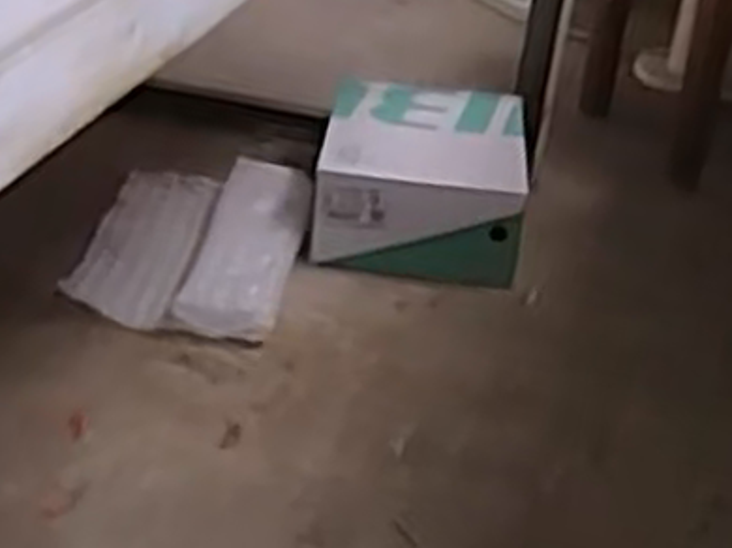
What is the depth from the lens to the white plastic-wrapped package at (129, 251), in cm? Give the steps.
Opposite edges: (176, 171), (110, 323)
Physical size parallel to the image plane ≈ 18.4 cm
Size in the image = √((176 − 110)² + (323 − 171)²) = 166 px
Focal length ≈ 1380 px
Distance from the camera = focal length × physical size / size in the image = 1380 × 18.4 / 166 = 153.0 cm
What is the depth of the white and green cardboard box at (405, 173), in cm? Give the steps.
Opposite edges: (314, 185), (529, 185)
Physical size parallel to the image plane ≈ 25.6 cm
Size in the image = 529 − 314 = 215 px
Distance from the camera = focal length × physical size / size in the image = 1380 × 25.6 / 215 = 164.3 cm
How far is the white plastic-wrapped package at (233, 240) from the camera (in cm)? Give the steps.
Opposite edges: (272, 164), (213, 340)
Physical size parallel to the image plane ≈ 20.6 cm
Size in the image = √((272 − 213)² + (340 − 164)²) = 186 px
Distance from the camera = focal length × physical size / size in the image = 1380 × 20.6 / 186 = 152.8 cm
